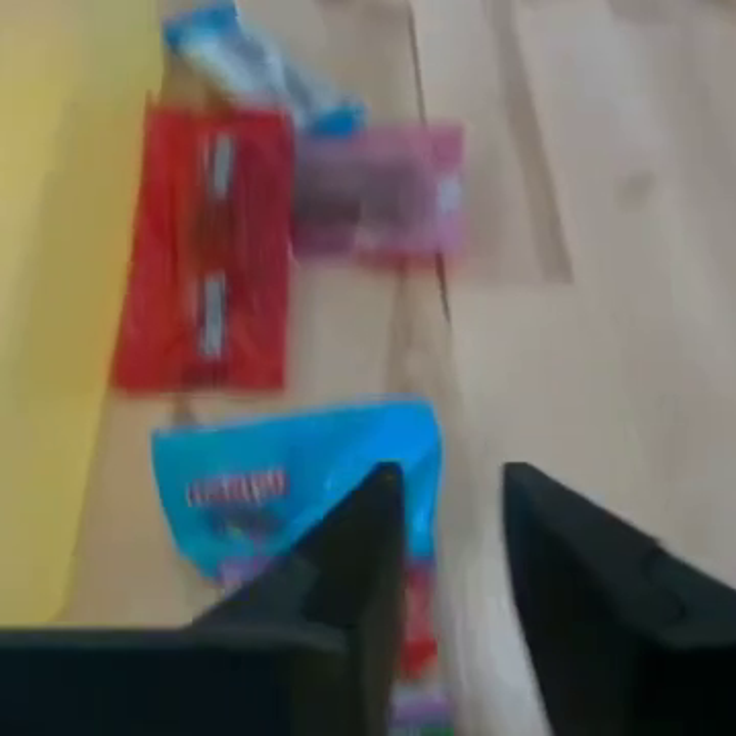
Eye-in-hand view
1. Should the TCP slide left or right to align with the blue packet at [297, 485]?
left
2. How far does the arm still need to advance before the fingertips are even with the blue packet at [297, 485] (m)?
0.03
